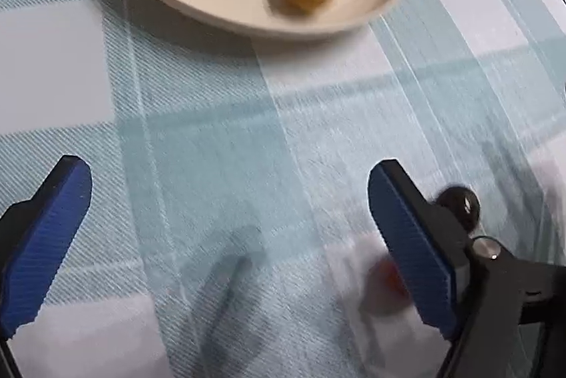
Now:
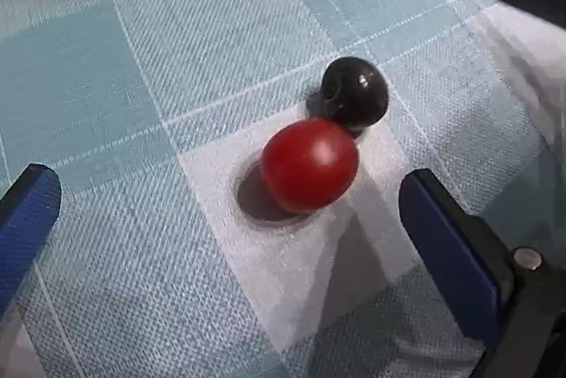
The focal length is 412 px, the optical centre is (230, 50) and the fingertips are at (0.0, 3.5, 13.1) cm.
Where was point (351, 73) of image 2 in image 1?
[460, 200]
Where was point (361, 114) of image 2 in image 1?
[461, 229]
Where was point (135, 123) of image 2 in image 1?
[292, 217]
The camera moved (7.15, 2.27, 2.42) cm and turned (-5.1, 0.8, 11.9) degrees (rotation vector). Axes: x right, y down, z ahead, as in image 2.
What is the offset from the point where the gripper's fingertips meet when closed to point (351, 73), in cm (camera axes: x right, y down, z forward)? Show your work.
In image 1: (460, 200)
Lens distortion: too large to triangulate
Depth by eye ≈ 13.7 cm
Right of the camera ≈ 4.2 cm
Down from the camera ≈ 0.8 cm
Offset = (right, down, depth) − fingertips = (4.2, 0.8, 13.7) − (0.0, 3.5, 13.1) = (4.2, -2.7, 0.6) cm
Between the fingers? no
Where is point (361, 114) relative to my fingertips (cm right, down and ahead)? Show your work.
In image 1: (461, 229)
Lens distortion: too large to triangulate
Depth by eye ≈ 13.5 cm
Right of the camera ≈ 4.5 cm
Down from the camera ≈ 2.2 cm
Offset = (right, down, depth) − fingertips = (4.5, 2.2, 13.5) − (0.0, 3.5, 13.1) = (4.5, -1.3, 0.4) cm
Between the fingers? maybe
